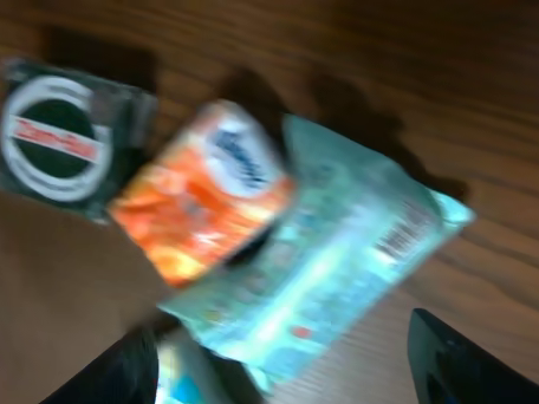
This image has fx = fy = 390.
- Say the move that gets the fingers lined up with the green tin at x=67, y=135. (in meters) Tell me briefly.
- About 0.091 meters left and 0.031 meters up.
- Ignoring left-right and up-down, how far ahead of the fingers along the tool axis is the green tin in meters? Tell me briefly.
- Approximately 0.096 meters.
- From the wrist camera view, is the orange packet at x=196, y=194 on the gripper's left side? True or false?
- true
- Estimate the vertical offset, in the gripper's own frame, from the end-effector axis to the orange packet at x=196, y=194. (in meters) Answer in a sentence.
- Go 0.011 meters up.
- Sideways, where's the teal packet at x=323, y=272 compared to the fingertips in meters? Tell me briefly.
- Roughly 0.020 meters right for the teal packet at x=323, y=272.
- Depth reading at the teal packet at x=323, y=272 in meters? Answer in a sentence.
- The depth is 0.147 meters.
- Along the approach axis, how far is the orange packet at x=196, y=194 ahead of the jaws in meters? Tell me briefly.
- The orange packet at x=196, y=194: 0.075 meters.
